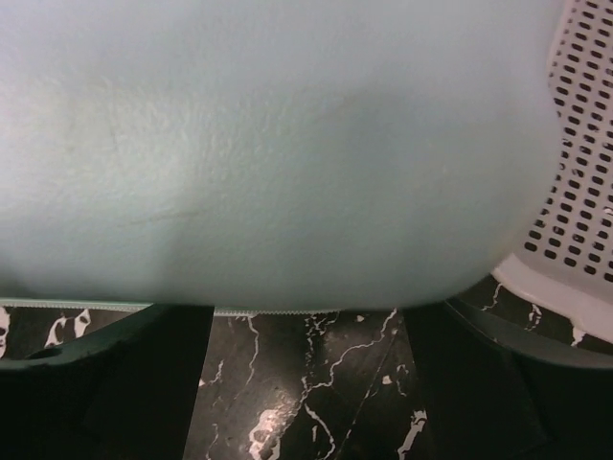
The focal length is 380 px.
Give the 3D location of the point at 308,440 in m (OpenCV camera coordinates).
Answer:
(-0.001, 0.150, 0.270)

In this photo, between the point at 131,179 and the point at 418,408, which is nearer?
the point at 131,179

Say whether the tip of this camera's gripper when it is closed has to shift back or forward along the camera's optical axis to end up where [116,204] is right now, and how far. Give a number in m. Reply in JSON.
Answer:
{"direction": "back", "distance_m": 0.074}

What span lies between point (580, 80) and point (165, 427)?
0.36 m

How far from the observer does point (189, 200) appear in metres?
0.08

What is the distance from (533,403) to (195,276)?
6.9cm

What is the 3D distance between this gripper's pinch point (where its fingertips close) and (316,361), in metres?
0.15

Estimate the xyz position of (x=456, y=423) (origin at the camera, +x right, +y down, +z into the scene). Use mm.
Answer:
(37, 48, 95)

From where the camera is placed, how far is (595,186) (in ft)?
0.92

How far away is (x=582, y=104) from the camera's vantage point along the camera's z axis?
0.29 metres

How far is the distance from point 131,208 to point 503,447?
0.288ft

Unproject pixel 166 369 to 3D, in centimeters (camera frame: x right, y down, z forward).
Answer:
(-3.9, 3.6, 10.0)

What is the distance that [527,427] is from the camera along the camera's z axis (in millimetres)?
64

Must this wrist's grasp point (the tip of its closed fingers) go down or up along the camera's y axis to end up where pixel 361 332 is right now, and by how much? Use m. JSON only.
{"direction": "down", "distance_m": 0.053}

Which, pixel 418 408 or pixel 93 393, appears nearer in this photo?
pixel 93 393

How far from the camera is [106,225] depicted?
0.249ft

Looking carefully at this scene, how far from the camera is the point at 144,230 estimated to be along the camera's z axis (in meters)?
0.08

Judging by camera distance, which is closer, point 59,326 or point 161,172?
point 161,172

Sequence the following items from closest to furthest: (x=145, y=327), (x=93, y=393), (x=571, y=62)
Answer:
(x=93, y=393), (x=145, y=327), (x=571, y=62)

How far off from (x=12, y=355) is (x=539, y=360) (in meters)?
0.34

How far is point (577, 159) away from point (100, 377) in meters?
0.34

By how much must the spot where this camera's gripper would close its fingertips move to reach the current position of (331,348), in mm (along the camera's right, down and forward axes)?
(18, 65, 127)

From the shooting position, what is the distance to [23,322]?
0.27m

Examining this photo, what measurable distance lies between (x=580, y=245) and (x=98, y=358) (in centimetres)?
32.0

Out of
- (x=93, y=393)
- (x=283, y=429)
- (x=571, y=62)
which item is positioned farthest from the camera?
(x=571, y=62)

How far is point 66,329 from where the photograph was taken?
0.27 metres

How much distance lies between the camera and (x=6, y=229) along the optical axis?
2.91 inches
